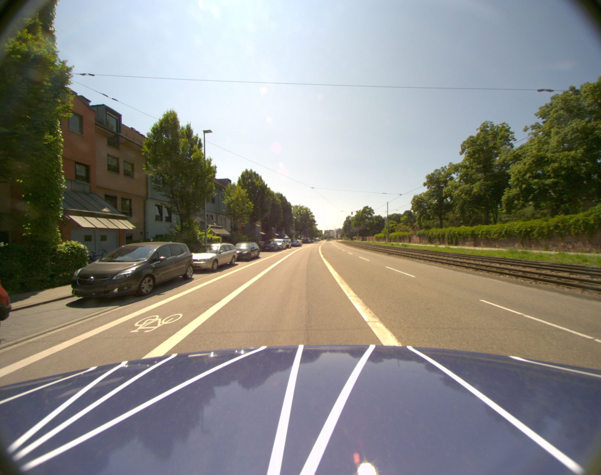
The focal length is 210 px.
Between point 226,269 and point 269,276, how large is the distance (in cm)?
441

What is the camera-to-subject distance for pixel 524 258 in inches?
573

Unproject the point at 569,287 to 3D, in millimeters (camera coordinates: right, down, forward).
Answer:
(9829, 1740, 7749)

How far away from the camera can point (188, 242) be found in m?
14.8

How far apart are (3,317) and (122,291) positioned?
6.97ft

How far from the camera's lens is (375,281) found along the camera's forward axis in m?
8.53

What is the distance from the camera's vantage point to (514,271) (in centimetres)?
1139

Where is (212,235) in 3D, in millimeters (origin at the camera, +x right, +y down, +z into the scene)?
(-8070, -399, 19146)

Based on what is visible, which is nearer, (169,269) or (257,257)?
(169,269)

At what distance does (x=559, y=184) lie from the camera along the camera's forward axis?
22.2 m

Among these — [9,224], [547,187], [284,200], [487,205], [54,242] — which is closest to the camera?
[54,242]

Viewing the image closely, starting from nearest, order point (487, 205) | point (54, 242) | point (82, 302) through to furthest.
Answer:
point (82, 302) → point (54, 242) → point (487, 205)

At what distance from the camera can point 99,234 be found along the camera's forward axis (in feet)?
37.0

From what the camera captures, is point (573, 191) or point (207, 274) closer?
point (207, 274)

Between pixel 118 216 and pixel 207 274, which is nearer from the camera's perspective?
pixel 207 274

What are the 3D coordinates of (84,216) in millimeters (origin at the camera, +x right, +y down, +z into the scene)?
(-10773, -1180, 10487)

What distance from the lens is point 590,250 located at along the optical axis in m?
16.0

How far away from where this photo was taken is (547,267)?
468 inches

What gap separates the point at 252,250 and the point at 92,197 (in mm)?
10561

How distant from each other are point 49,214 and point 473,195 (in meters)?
43.3

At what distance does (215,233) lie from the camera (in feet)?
68.6

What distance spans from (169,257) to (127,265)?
144cm

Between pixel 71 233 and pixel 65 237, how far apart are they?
39 centimetres
